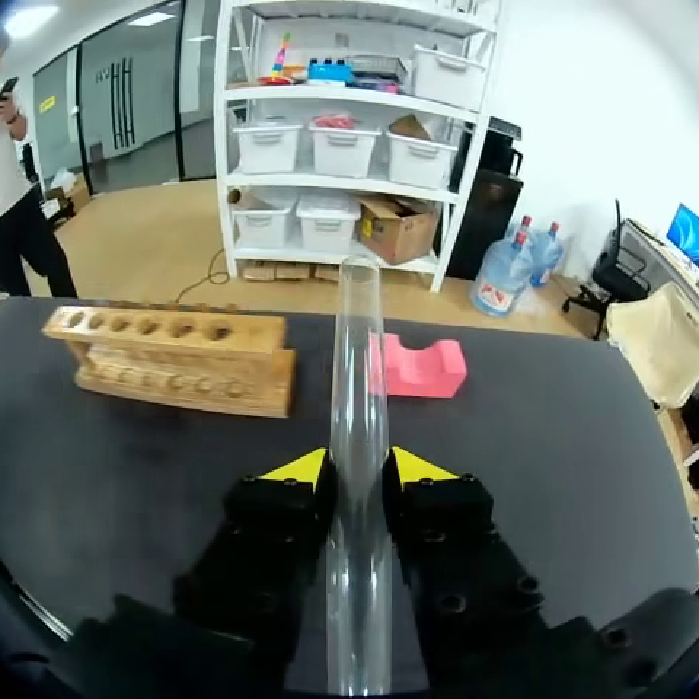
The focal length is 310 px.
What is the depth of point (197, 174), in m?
2.644
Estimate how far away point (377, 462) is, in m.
0.102
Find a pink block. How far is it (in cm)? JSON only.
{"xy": [418, 369], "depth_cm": 28.1}
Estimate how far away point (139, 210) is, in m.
2.128
